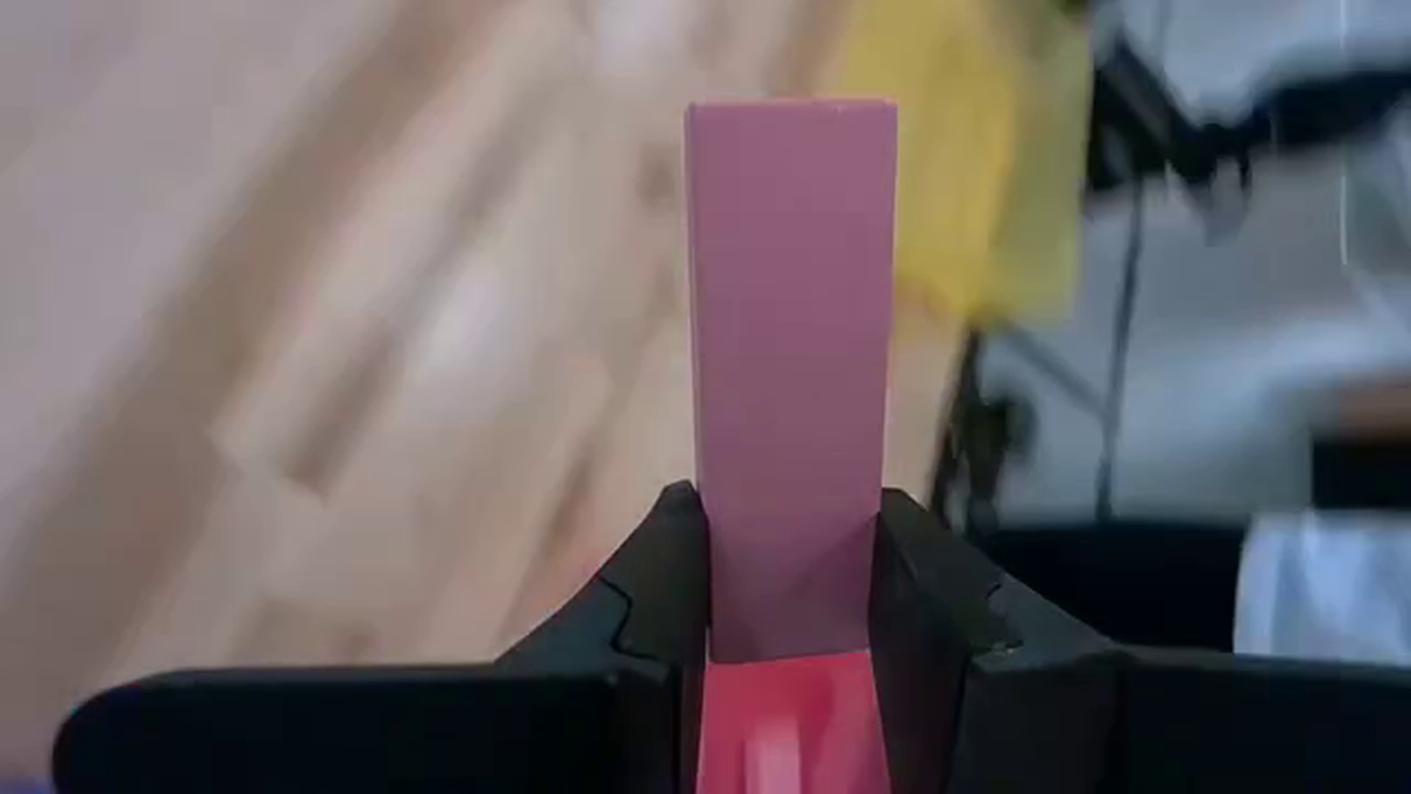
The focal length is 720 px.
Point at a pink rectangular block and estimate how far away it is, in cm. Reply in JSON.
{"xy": [790, 162], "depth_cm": 8.4}
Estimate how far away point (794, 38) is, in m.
0.479
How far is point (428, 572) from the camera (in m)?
0.299
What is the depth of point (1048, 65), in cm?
59.6
